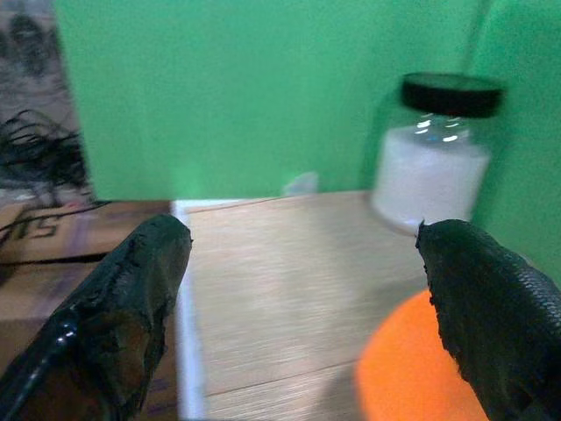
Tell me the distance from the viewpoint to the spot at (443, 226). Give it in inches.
3.6 in

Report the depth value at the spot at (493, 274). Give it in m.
0.070 m

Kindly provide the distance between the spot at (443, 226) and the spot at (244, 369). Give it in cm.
17.7 cm

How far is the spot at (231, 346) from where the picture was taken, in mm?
239 mm

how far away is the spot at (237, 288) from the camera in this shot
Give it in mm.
286 mm

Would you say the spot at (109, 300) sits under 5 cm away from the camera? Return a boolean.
false

